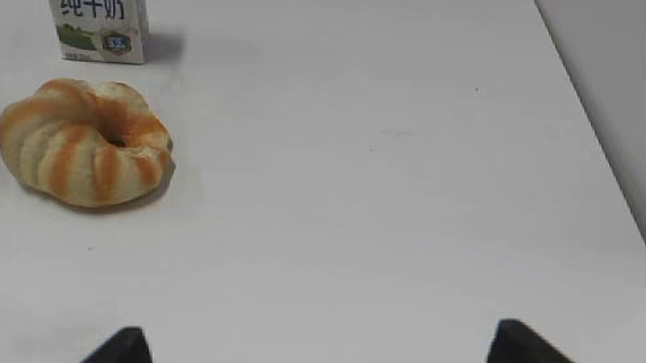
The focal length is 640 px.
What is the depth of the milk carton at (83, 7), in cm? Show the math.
Physical span ~ 6.7 cm
Edge pixels: (50, 7), (145, 7)
Apparent span = 145 - 50 = 95 px
Depth = focal length * physical span / apparent span = 640 * 6.7 / 95 = 45.1 cm
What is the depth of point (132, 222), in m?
0.409
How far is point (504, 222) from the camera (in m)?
0.435
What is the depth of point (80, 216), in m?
0.408
